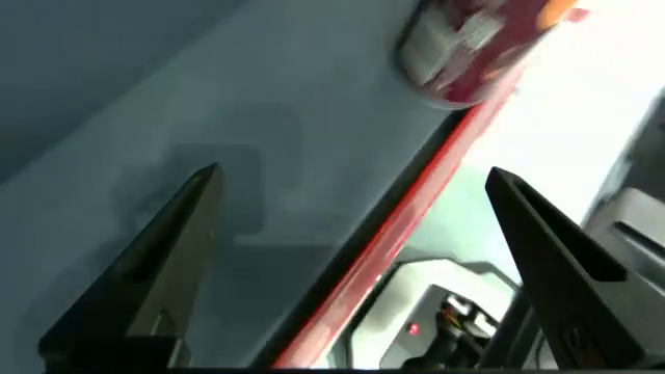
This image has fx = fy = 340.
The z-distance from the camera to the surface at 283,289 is 157 mm.
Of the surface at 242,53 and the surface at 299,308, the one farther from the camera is the surface at 242,53.
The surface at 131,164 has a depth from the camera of 164 mm.
